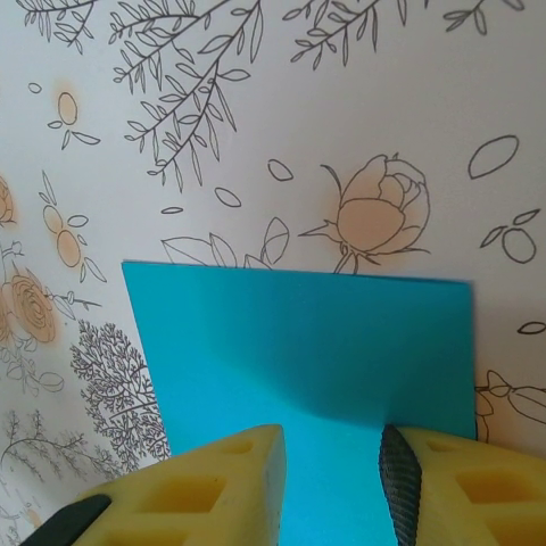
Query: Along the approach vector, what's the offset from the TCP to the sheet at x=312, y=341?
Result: The axial distance from the jaws to the sheet at x=312, y=341 is 1.0 centimetres.
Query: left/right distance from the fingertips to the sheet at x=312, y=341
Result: The TCP must translate sideways to align with the sheet at x=312, y=341, by 0.7 centimetres to the left.
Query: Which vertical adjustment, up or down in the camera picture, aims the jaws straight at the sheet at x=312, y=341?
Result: In my own camera frame, to point at the sheet at x=312, y=341 I have to go up.
